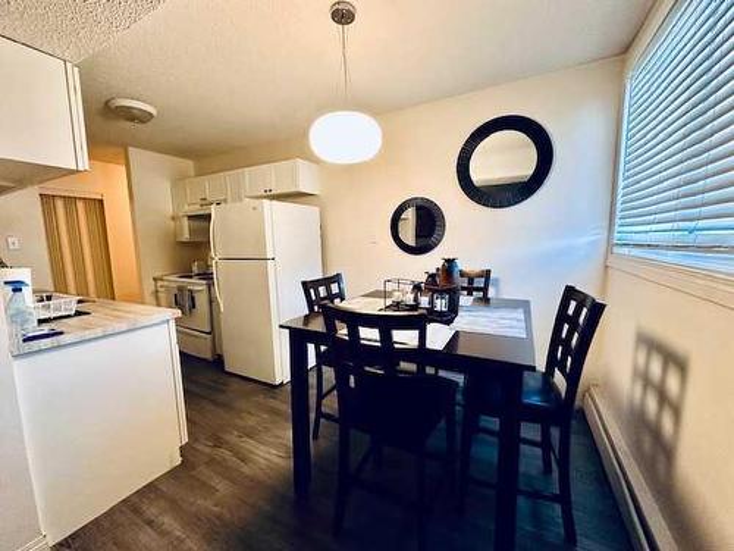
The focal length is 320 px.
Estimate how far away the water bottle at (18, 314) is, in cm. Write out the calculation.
Opposite edges: (13, 280), (23, 341)
True size ≈ 26.7 cm
Size in the image = √((23 - 13)² + (341 - 280)²) = 62 px
Depth = focal length × true size / size in the image = 320 × 26.7 / 62 = 137.8 cm
